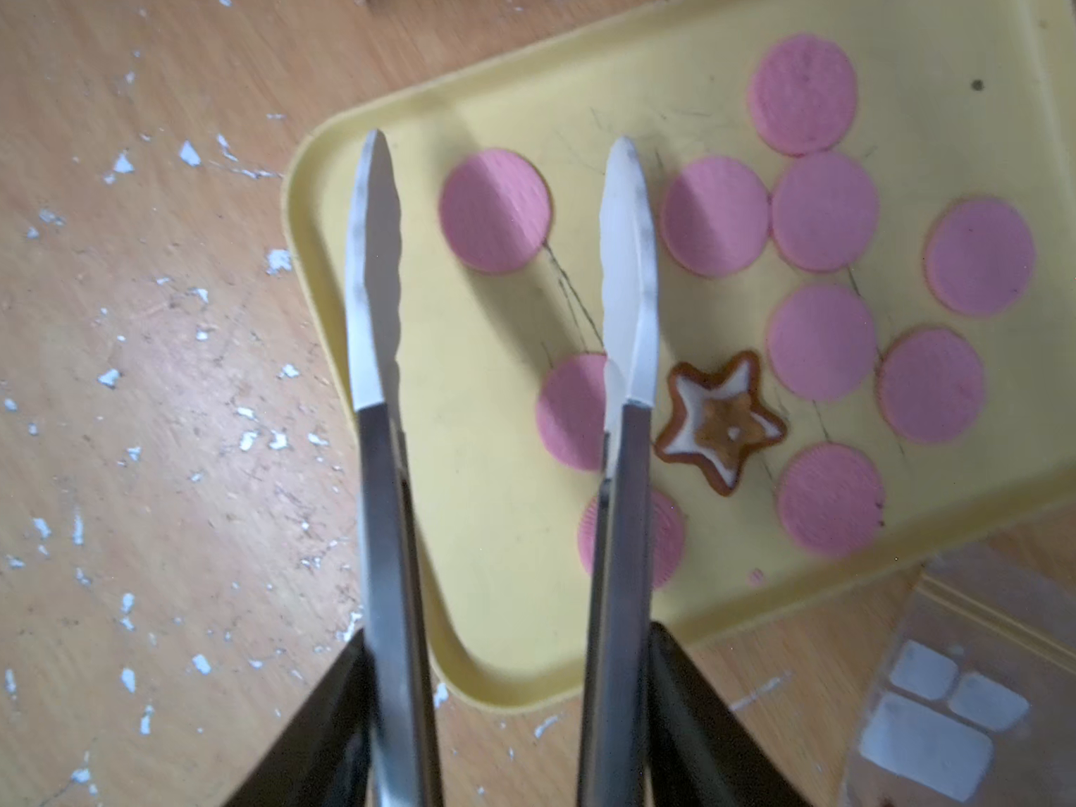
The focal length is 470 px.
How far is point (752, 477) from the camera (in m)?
0.192
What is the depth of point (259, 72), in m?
0.181
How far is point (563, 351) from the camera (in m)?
0.187
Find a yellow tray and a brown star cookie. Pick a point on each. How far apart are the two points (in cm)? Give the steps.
Yellow tray: pixel (473, 532), depth ≈ 18.9 cm
Brown star cookie: pixel (722, 420), depth ≈ 17.5 cm
Offset across the image ≈ 10.2 cm
Depth offset = 18.9 − 17.5 = 1.4 cm
Total distance = √(offset across the image² + depth offset²) = √(10.2² + 1.4²) = 10.3 cm
